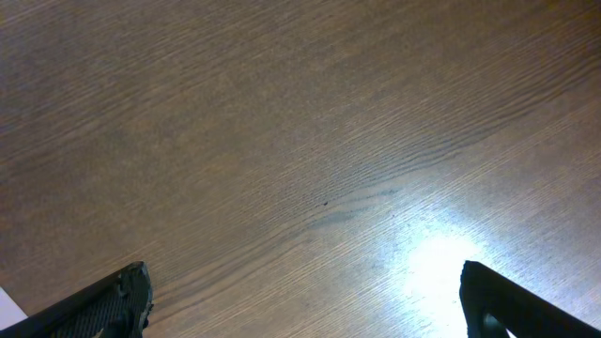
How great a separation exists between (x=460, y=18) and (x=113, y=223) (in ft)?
1.21

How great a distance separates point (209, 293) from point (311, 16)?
0.26m

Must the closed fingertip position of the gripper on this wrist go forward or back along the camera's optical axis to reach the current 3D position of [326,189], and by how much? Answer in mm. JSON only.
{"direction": "forward", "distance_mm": 186}

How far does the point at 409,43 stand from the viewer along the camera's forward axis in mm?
283

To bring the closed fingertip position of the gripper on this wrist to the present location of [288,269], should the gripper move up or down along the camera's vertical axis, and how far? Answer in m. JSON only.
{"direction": "down", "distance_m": 0.059}

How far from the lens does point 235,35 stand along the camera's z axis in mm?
261

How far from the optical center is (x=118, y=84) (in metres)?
0.25

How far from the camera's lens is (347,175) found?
0.28m

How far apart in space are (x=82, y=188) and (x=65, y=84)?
0.281 ft

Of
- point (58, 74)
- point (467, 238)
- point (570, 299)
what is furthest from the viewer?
point (570, 299)

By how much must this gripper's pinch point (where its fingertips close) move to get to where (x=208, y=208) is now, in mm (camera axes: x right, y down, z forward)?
(-78, 1, 172)

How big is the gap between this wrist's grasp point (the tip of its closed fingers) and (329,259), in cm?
20.0

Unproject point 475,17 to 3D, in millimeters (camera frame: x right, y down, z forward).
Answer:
(172, -145, 291)

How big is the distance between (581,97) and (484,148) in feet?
0.40

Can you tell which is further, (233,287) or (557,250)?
(557,250)

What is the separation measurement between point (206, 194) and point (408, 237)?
0.20 meters

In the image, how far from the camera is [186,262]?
10.52 inches

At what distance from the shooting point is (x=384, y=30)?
279 millimetres

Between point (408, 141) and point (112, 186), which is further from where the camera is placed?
point (408, 141)

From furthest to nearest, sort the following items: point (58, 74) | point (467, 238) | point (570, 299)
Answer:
1. point (570, 299)
2. point (467, 238)
3. point (58, 74)

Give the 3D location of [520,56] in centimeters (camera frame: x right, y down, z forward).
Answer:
(22.2, -11.1, 30.1)

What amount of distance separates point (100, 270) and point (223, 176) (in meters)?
0.13

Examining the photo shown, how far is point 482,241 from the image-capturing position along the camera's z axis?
30.8cm

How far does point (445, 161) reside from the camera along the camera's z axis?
29.6 cm

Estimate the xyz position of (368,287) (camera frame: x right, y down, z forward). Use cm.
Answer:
(6.8, 11.6, 29.3)

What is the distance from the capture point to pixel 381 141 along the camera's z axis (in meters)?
0.28

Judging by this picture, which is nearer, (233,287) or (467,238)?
(233,287)
